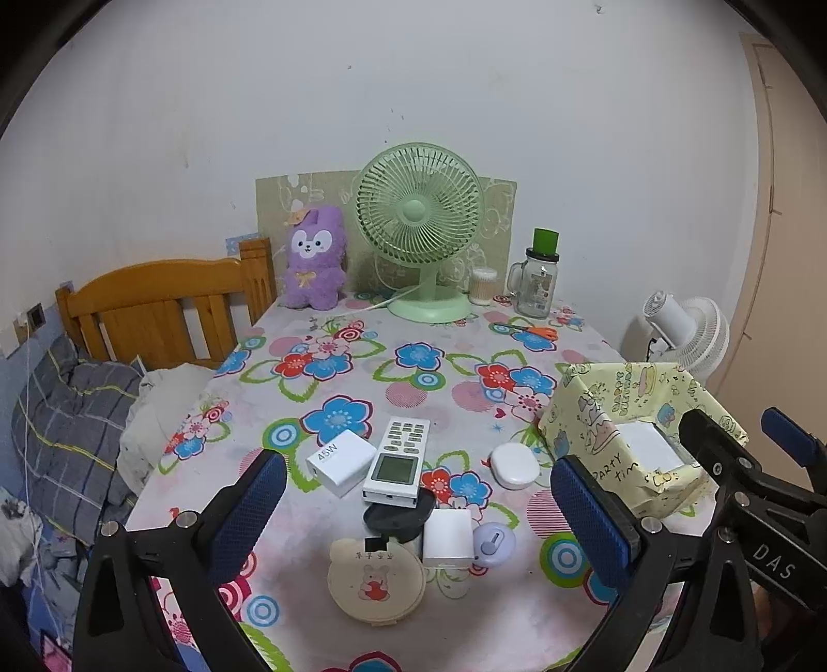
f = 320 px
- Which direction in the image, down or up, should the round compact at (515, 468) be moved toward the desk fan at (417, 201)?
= up
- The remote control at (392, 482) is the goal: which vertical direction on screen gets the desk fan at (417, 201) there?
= down
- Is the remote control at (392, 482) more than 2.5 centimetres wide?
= yes
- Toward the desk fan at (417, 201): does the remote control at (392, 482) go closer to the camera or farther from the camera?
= farther
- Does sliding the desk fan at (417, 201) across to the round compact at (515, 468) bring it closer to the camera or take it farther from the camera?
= closer
